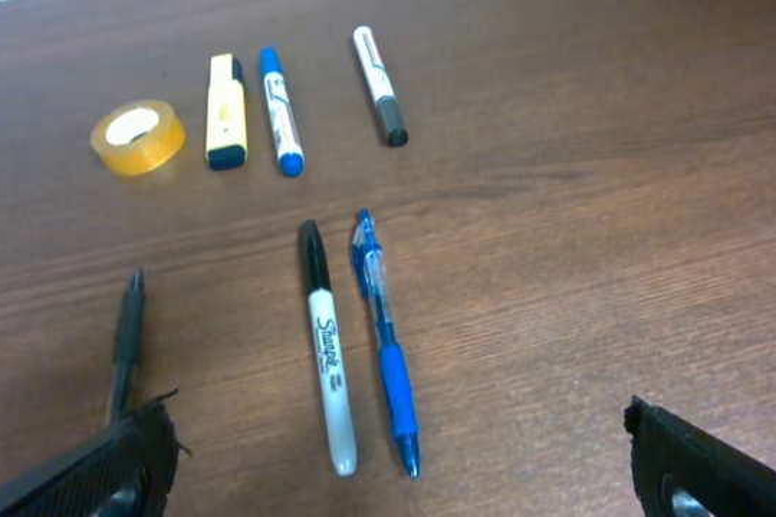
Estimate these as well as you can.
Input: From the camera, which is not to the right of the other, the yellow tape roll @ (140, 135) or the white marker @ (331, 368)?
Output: the yellow tape roll
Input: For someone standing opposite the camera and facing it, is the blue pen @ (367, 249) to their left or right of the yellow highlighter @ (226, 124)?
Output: left
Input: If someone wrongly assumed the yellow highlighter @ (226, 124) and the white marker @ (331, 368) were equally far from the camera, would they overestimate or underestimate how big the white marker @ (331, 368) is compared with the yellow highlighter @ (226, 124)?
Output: overestimate
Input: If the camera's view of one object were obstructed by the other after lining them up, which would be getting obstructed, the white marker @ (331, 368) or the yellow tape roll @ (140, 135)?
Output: the yellow tape roll
